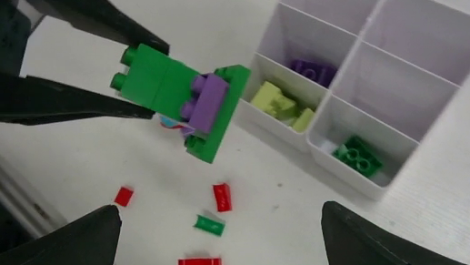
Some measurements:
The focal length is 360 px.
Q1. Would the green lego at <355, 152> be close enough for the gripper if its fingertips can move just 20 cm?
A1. No.

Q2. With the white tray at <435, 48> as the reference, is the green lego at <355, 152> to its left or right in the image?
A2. Left.

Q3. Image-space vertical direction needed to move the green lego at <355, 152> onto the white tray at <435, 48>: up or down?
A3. Up.

